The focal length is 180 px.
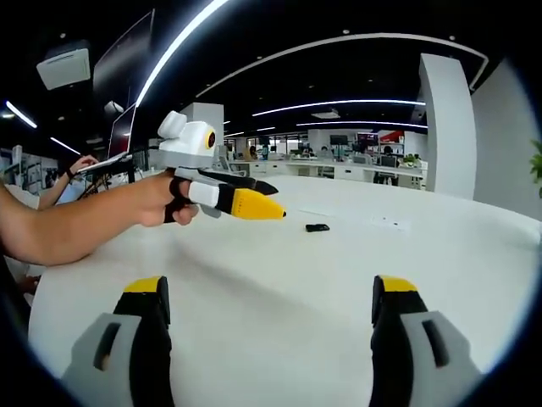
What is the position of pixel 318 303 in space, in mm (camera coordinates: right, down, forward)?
(45, 97, 145)

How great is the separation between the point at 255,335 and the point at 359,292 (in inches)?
4.35

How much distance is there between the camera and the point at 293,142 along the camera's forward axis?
4888 millimetres

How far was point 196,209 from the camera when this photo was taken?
0.245 meters

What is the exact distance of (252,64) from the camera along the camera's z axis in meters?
2.622

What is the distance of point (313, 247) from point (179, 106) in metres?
5.381

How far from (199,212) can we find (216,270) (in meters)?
0.250

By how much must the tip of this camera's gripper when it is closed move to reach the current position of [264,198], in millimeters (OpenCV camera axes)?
(-16, -57, 37)

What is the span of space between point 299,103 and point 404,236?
16.085 feet

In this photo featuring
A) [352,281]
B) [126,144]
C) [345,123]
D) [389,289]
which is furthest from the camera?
[345,123]

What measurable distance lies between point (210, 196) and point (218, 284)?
0.316ft

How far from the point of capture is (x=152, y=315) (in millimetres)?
57

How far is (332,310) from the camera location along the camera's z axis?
13.2 cm

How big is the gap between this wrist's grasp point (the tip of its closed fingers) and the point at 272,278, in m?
0.067

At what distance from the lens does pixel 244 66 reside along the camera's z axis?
104.90 inches

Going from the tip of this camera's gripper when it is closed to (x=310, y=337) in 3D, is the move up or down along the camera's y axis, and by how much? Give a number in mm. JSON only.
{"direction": "down", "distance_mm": 52}

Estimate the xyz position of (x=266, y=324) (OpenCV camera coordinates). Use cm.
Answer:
(-0.3, 10.3, 12.4)

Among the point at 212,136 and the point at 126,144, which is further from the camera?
the point at 126,144

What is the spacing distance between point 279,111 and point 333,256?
5.257 meters

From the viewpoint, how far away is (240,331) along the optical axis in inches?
4.58

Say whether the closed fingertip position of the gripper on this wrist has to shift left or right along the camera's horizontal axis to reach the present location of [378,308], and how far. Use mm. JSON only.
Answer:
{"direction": "right", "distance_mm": 47}

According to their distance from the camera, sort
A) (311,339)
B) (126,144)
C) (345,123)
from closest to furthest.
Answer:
(311,339)
(126,144)
(345,123)

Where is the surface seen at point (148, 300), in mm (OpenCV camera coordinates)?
(-64, 52, 66)

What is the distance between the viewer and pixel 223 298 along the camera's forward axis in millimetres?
155

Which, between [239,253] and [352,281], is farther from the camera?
[239,253]

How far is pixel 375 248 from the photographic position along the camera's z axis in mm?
228

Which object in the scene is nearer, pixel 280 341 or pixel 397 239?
pixel 280 341
